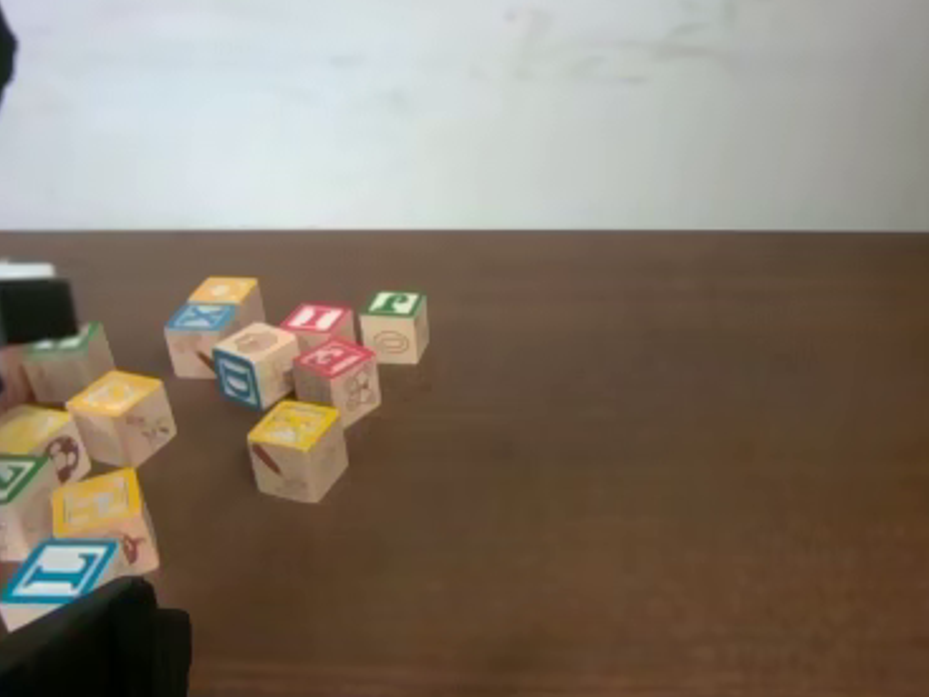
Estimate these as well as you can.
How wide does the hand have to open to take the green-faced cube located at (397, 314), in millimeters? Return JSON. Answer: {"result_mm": 35}
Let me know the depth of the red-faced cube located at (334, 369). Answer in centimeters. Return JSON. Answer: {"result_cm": 39.5}
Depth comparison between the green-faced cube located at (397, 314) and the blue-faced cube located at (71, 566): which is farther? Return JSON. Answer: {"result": "green-faced cube"}
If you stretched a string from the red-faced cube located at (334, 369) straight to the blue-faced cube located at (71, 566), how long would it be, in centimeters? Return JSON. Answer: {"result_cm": 14.1}
